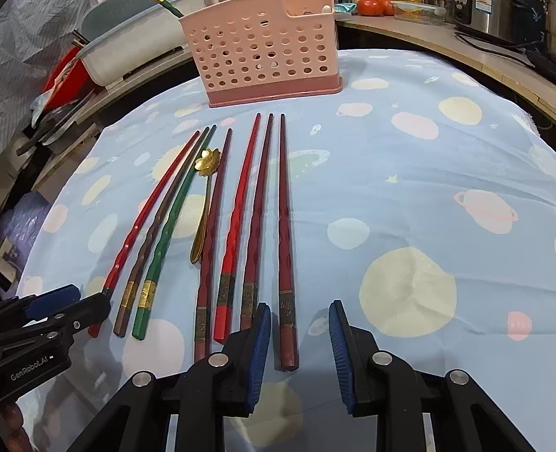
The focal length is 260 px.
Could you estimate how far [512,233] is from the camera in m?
0.12

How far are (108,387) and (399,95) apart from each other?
388 mm

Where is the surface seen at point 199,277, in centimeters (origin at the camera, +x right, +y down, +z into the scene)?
(-5.0, 3.1, 15.5)

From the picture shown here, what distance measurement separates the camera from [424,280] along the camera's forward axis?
11.9 centimetres

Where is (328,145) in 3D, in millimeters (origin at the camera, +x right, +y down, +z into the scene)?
(42, -69, 210)

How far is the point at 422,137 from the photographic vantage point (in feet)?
0.64

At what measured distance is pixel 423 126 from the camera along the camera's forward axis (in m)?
0.20

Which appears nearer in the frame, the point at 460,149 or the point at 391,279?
the point at 391,279

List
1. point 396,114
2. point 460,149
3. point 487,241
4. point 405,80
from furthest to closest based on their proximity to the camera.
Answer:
point 405,80
point 396,114
point 460,149
point 487,241

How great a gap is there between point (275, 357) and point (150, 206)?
0.17 meters

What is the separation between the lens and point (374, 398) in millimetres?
56

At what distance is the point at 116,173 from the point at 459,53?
579 mm

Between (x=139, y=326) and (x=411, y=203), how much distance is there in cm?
19.3

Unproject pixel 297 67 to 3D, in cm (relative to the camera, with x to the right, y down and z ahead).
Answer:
(1.8, -19.1, 26.8)

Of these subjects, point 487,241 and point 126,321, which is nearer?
point 487,241

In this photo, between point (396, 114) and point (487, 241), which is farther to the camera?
point (396, 114)

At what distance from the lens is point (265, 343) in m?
0.10

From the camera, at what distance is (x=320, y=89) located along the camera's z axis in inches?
11.26

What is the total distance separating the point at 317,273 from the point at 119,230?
0.19m

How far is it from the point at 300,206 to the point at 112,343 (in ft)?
0.54

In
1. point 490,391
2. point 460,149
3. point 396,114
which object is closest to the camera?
point 490,391

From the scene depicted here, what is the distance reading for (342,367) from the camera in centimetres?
7.7

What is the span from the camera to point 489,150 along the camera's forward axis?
0.17 metres
